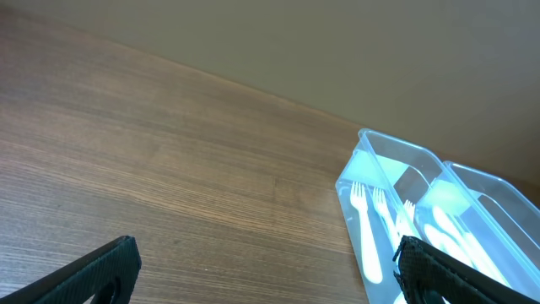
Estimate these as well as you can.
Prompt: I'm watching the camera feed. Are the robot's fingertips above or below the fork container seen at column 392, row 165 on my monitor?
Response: Below.

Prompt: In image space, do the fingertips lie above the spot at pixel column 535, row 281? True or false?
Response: True.

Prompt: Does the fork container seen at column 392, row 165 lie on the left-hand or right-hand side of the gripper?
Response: Right.

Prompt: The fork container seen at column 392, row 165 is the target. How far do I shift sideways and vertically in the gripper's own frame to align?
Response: 185 millimetres to the right, then 128 millimetres down.

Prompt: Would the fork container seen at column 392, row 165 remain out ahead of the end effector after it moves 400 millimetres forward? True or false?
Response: False.

